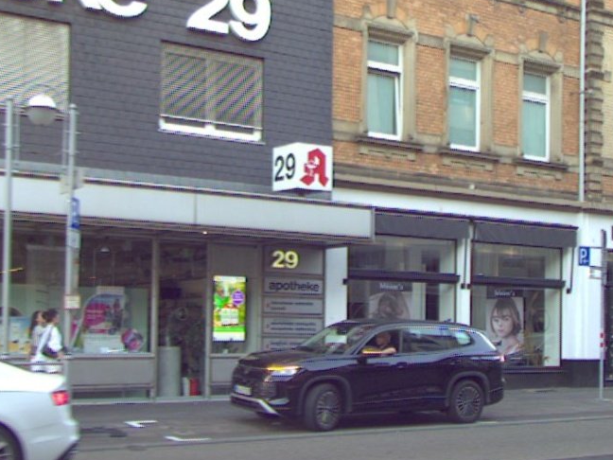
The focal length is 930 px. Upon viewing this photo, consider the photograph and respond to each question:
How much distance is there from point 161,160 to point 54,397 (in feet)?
30.6

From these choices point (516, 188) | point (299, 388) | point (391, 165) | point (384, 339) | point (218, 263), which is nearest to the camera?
point (299, 388)

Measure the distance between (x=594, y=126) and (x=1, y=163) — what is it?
15188mm

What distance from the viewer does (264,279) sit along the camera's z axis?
1841cm

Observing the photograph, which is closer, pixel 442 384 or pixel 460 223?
pixel 442 384

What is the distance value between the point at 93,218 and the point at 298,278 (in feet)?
17.2

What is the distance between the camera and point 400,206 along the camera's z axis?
20.2m

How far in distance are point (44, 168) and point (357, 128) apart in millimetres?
7533

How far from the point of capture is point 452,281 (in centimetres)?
2126

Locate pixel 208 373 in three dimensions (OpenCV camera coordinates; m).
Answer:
(-1.88, 2.64, 17.60)

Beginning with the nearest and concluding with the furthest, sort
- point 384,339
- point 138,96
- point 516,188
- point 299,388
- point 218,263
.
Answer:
point 299,388, point 384,339, point 138,96, point 218,263, point 516,188

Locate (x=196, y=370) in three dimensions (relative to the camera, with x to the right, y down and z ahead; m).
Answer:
(-2.14, 2.61, 17.81)

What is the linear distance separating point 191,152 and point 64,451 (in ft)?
32.4

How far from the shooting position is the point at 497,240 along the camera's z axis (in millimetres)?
22924

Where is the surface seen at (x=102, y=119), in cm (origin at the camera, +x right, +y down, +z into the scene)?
(-365, -188, 1668)

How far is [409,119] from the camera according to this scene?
2072 centimetres

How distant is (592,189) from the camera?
925 inches

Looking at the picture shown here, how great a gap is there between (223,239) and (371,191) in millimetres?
3461

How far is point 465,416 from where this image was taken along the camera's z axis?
49.8ft

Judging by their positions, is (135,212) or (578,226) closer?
(135,212)

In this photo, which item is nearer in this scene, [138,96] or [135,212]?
[135,212]

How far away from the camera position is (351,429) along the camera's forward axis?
43.9 feet

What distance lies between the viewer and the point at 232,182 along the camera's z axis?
1808cm
